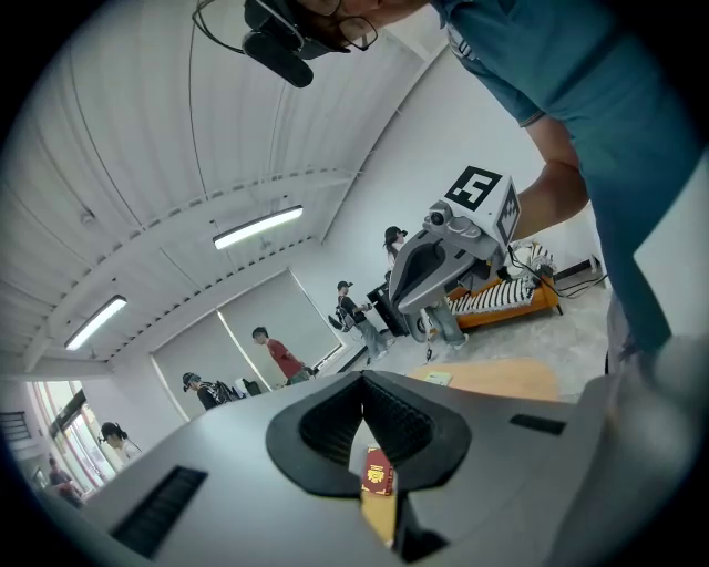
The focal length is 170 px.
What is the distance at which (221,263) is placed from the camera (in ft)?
7.496

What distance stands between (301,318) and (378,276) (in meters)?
1.815

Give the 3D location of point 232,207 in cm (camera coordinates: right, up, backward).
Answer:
(-132.4, 84.7, -144.5)

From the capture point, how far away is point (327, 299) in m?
3.690

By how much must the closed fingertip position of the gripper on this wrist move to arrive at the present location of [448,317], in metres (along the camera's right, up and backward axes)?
(0.935, -0.261, -1.474)

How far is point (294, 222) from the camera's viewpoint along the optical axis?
2.784 m

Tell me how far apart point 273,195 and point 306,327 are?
2570 mm

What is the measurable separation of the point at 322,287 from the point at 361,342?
153.1cm

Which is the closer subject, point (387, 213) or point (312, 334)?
point (387, 213)

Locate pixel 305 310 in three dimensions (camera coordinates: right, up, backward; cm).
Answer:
(-110.0, -51.3, -348.8)

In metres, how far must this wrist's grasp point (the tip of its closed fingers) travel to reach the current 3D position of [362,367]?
3.185

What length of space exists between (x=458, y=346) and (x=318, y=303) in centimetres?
276.3

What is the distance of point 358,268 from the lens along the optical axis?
3.568 m

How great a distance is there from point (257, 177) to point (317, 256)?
2.421 meters

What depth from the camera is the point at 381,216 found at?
253.2 cm

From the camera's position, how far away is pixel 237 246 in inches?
90.13

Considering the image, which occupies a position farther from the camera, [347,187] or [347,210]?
[347,210]

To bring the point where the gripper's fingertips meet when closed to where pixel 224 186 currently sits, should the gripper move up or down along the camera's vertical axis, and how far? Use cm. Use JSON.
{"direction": "up", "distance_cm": 108.0}

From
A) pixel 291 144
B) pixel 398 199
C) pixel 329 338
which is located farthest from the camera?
pixel 329 338

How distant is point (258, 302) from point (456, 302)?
344.7 centimetres

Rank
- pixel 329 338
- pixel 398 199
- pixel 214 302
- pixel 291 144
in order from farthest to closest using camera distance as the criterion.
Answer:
pixel 329 338, pixel 214 302, pixel 398 199, pixel 291 144

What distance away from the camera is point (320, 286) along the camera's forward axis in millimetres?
3713

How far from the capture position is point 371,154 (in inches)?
80.59

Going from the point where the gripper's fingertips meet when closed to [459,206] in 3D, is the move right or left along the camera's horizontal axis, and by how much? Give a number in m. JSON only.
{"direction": "right", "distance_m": 0.092}

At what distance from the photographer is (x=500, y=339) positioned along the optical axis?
4.289ft

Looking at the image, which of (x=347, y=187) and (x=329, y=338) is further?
(x=329, y=338)

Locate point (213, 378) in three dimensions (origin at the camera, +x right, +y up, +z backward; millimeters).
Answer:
(-2661, -1703, -2313)
